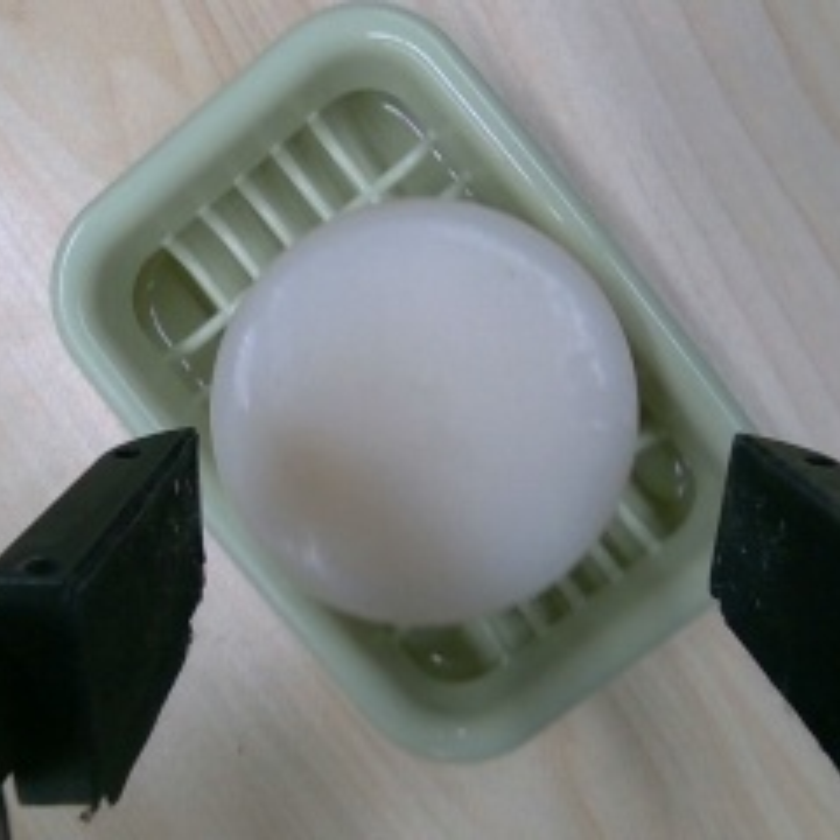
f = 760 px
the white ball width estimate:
6.3cm
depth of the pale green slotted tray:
14.1cm
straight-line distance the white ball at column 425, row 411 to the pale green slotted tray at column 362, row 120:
6.4cm
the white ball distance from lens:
10.9cm
